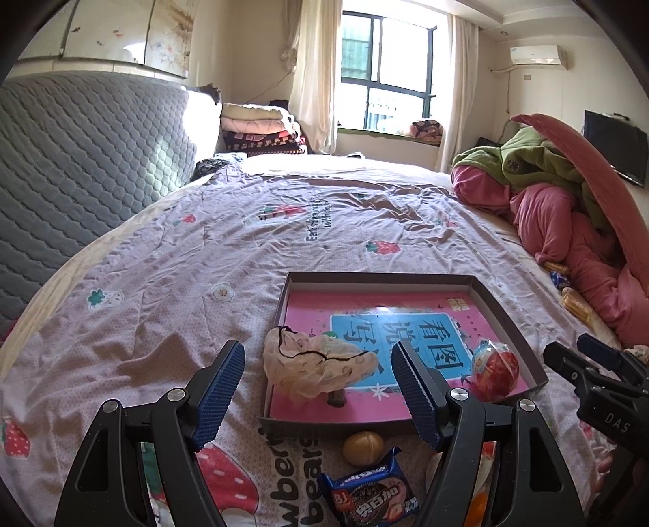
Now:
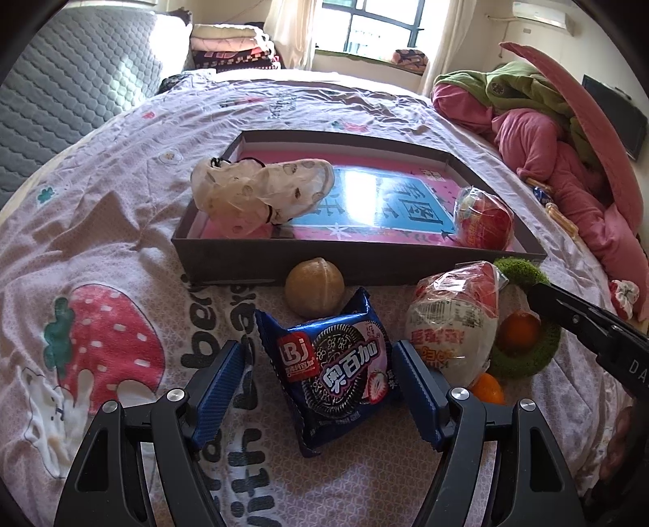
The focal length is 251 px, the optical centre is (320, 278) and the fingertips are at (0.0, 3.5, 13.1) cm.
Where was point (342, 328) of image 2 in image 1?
[370, 485]
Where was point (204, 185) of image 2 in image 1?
[276, 365]
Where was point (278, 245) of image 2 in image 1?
[338, 425]
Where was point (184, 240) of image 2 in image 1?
[269, 418]
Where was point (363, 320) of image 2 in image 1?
[387, 477]
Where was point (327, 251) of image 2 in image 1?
[373, 425]
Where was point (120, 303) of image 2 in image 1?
[215, 454]
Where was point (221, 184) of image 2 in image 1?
[290, 368]
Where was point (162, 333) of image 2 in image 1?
[256, 479]
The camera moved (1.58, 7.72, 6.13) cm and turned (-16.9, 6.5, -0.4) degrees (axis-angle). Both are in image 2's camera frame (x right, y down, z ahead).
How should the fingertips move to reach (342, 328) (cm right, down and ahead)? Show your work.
In image 1: (370, 485)
Lens distortion: too large to triangulate
Depth by eye ≈ 10.6 cm
Right of the camera = (x − centre x) × depth ÷ focal length = (342 − 320) × 10.6 ÷ 251 = 0.9 cm
Down from the camera = (y − centre y) × depth ÷ focal length = (328 − 278) × 10.6 ÷ 251 = 2.1 cm
From the fingertips = (right, down, depth) − fingertips = (0.9, 2.1, 10.6) − (0.0, 3.5, 13.1) = (0.9, -1.4, -2.5) cm
Would closing now pinch that exact spot? no
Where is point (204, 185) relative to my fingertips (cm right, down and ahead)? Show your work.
In image 1: (276, 365)
Lens distortion: too large to triangulate
Depth by eye ≈ 14.0 cm
Right of the camera ≈ -7.4 cm
Down from the camera ≈ -5.9 cm
From the fingertips = (right, down, depth) − fingertips = (-7.4, -5.9, 14.0) − (0.0, 3.5, 13.1) = (-7.4, -9.4, 0.9) cm
Would closing now pinch that exact spot? no
